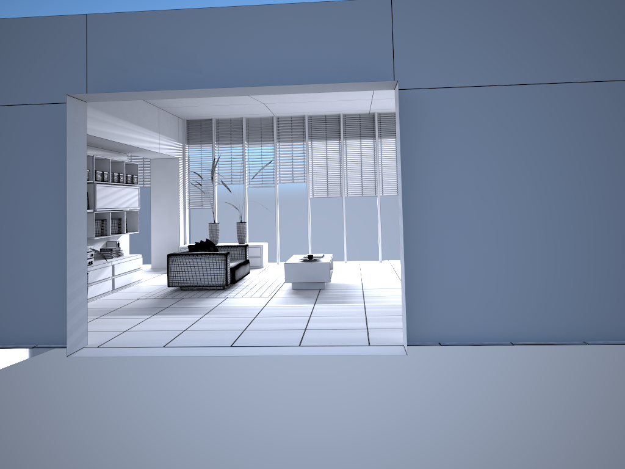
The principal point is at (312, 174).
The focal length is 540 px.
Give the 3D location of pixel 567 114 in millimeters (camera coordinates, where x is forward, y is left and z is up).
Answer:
(4668, -2211, 522)

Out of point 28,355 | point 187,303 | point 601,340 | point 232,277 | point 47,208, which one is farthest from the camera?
point 28,355

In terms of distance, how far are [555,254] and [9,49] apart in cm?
531

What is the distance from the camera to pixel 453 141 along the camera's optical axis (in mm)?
4729

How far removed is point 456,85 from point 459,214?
1.13 meters

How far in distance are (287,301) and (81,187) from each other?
119 inches

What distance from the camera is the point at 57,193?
497 cm

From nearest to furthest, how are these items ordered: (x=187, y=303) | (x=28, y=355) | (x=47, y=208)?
(x=47, y=208) < (x=187, y=303) < (x=28, y=355)

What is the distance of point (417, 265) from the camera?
4.70 m

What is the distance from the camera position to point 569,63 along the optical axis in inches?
185

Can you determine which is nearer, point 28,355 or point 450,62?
point 450,62

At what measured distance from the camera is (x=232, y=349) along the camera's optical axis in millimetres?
4612

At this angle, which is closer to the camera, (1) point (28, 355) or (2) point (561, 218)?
(2) point (561, 218)

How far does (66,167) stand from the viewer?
4.61m

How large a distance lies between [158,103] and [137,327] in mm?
4949

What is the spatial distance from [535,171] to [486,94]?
2.60 ft

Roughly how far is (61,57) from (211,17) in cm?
147

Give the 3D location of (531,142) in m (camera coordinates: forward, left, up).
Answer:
(4.68, -1.90, 0.28)

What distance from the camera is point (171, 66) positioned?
495 centimetres

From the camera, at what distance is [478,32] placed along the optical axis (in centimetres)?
476

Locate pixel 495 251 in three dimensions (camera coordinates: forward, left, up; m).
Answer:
(4.65, -1.59, -0.67)

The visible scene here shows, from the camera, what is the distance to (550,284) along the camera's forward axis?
15.1 feet
